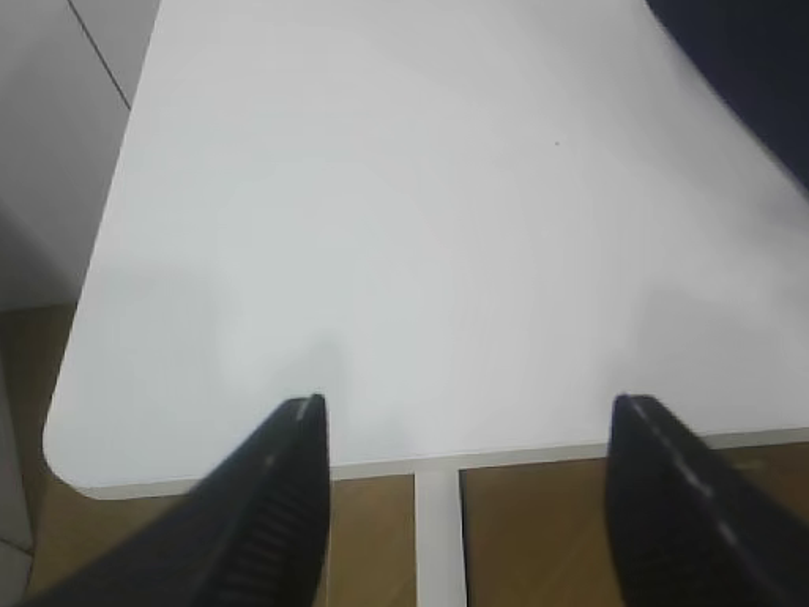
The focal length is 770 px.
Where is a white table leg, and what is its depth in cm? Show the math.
Position in the image: (442, 595)
Edges: (417, 561), (465, 560)
Span in pixels = √((465 − 417)² + (561 − 560)²) = 48 px
Real span ≈ 5.1 cm
Depth = focal length × real span ÷ span in pixels = 770 × 5.1 ÷ 48 = 81.8 cm
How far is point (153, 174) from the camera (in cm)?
46.2
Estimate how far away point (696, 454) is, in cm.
9.7
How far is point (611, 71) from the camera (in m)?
0.481
